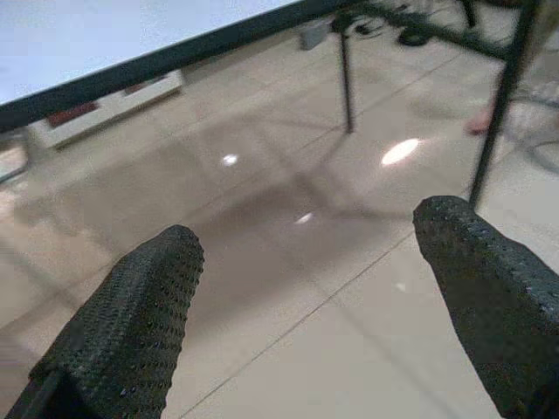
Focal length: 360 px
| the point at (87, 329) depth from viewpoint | 5.9 centimeters. |
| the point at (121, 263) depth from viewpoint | 8.3 centimeters. |
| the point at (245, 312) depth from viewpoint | 84.4 centimeters. |
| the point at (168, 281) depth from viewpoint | 7.7 centimeters. |
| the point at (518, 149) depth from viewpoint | 106.3 centimeters. |
